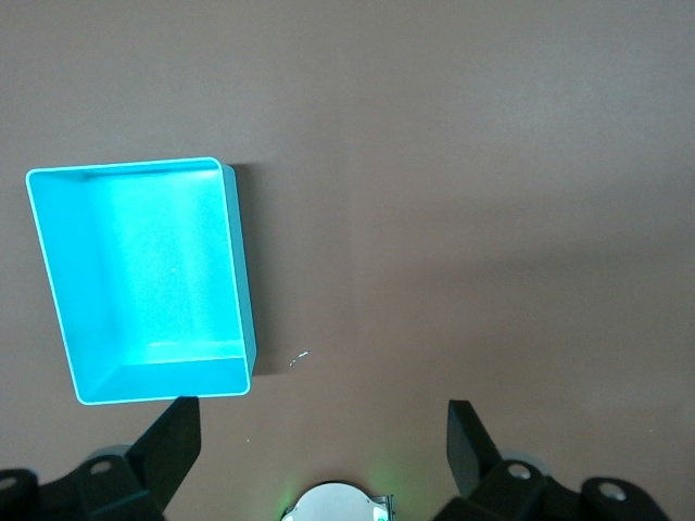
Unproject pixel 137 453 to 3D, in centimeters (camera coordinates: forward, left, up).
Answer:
(11.5, 5.9, -5.2)

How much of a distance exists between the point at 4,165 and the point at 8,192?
0.039 meters

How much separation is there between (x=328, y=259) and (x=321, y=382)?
20.6cm

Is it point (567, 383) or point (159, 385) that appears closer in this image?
point (159, 385)

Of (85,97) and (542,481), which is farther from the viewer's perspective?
(85,97)

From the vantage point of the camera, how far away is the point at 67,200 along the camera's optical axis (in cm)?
57.6

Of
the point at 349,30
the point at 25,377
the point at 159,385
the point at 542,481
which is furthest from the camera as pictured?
the point at 25,377

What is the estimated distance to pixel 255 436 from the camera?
70.8 cm

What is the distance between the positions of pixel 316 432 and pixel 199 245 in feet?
1.194

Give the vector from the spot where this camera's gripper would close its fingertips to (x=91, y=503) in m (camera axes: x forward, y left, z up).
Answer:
(-0.074, 0.045, 0.011)

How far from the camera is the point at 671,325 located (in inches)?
26.94

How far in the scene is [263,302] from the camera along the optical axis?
2.154 ft

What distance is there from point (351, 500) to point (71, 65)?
79.4cm

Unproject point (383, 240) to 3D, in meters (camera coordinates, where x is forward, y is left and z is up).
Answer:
(0.640, -0.050, 0.038)

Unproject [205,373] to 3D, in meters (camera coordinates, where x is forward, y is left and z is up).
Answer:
(0.643, 0.223, -0.167)

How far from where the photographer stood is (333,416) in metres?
0.703

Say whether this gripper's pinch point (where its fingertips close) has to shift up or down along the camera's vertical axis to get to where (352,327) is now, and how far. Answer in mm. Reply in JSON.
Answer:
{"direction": "down", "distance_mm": 36}

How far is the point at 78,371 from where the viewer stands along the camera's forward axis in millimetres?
587

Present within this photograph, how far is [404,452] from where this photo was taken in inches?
28.45

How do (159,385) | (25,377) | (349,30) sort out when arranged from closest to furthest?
(349,30)
(159,385)
(25,377)

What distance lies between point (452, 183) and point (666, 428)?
578 mm

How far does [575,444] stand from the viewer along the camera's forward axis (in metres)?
0.730

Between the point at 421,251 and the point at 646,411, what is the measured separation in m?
0.492

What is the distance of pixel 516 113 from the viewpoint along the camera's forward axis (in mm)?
604

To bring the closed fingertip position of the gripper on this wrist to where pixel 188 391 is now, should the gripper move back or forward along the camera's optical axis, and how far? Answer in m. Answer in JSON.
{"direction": "forward", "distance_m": 0.434}

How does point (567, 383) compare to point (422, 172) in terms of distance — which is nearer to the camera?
point (422, 172)

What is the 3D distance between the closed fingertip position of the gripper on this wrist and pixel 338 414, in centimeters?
57.1
